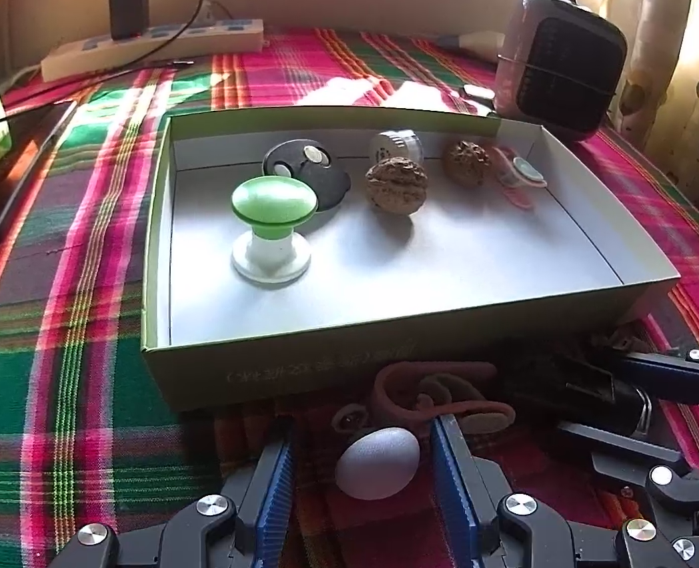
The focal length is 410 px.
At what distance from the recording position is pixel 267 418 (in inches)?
5.06

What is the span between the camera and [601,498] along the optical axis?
11.9 cm

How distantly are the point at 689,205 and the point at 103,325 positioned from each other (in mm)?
528

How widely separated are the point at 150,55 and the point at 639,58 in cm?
58.5

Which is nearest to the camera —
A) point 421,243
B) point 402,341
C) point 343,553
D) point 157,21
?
point 343,553

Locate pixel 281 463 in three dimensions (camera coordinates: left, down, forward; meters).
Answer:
(0.017, 0.044, 0.094)

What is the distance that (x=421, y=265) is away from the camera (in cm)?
18.5

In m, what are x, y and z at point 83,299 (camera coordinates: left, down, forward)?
(0.113, 0.004, 0.149)

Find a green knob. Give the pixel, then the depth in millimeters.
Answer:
(272, 201), 149 millimeters

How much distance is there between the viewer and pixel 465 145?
228mm

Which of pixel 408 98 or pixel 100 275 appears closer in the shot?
pixel 100 275

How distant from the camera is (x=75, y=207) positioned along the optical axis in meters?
0.19

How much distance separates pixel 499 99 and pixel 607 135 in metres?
0.20

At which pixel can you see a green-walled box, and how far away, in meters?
[297, 362], 0.119 meters

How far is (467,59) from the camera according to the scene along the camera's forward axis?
0.50 m

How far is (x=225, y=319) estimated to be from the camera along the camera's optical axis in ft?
0.49

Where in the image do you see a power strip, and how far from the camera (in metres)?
[148,41], 0.337 metres

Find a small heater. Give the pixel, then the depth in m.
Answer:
(557, 62), 0.285 m

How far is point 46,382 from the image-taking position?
4.76 inches

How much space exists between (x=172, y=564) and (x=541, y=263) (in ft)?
0.68

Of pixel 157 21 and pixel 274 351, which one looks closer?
pixel 274 351
